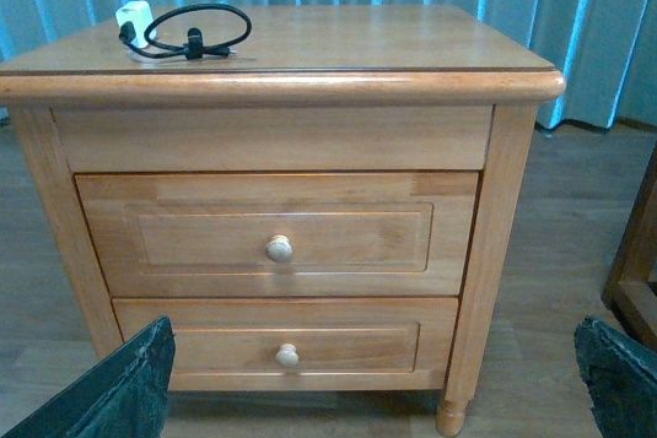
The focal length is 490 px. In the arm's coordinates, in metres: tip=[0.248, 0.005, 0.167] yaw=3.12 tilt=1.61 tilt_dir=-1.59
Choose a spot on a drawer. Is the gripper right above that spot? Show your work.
Drawer: at (350, 237)
Spot straight below the gripper: below the picture
Offset right in the picture: about 0.009 m
Offset up in the picture: about 0.338 m
Picture right, in the arm's axes = (cos(yaw), sin(yaw)) = (cos(3.12), sin(3.12)) = (-1.000, 0.022)
Picture up, in the arm's axes = (-sin(yaw), cos(yaw)) = (-0.022, -1.000)
Move = offset right * picture right + offset up * picture up = 0.009 * (-1.000, 0.022) + 0.338 * (-0.022, -1.000) = (-0.016, -0.338) m
Goal = tip + move = (0.248, 0.005) + (-0.016, -0.338) = (0.232, -0.333) m
Length of the move = sqrt((-0.016)^2 + (-0.338)^2) = 0.338 m
Lined up (within 0.02 m)? 0.338 >= 0.02, so no
